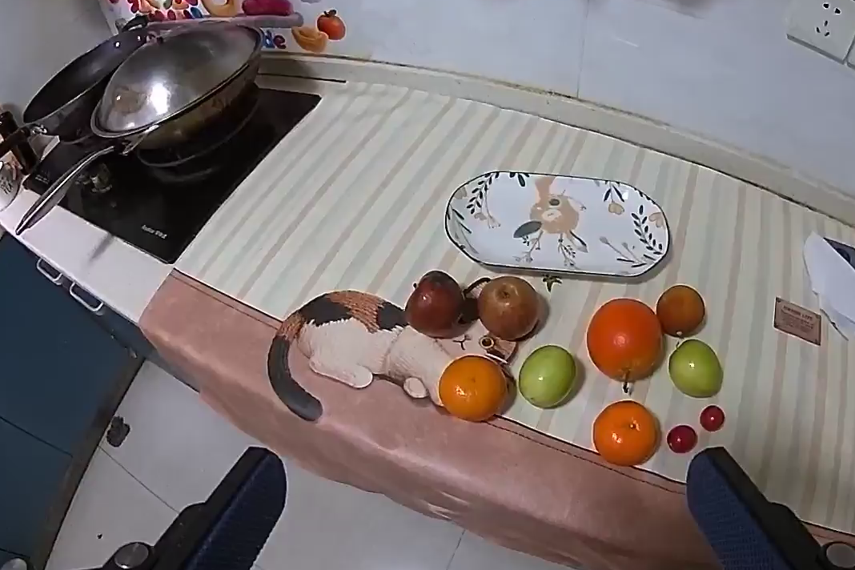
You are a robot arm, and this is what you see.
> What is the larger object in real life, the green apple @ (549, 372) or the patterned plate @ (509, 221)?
the patterned plate
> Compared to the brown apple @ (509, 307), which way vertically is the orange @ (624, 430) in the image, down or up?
down
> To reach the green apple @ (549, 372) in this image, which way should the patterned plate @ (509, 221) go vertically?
down
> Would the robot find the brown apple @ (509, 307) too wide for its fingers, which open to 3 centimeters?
yes
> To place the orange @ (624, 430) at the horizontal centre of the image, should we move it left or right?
left
